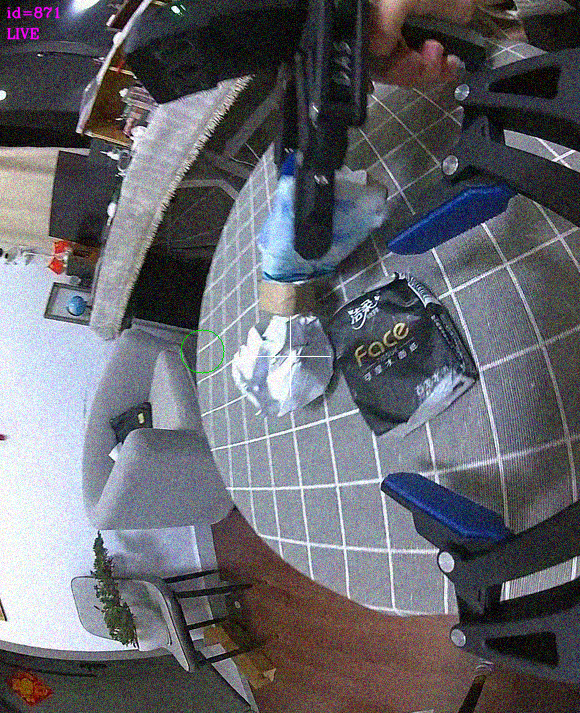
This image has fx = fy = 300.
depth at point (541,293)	92 millimeters
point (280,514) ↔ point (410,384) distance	145 millimeters
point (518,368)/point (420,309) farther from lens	point (420,309)
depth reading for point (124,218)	861 millimeters
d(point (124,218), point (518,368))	1143 millimeters
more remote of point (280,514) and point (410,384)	point (280,514)
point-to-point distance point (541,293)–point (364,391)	96 millimeters
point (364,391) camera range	137 millimeters
